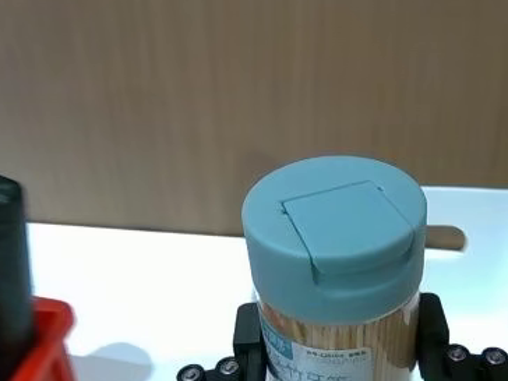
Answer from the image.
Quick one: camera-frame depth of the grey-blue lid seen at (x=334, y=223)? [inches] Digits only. 4.8
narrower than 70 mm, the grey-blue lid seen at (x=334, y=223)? yep
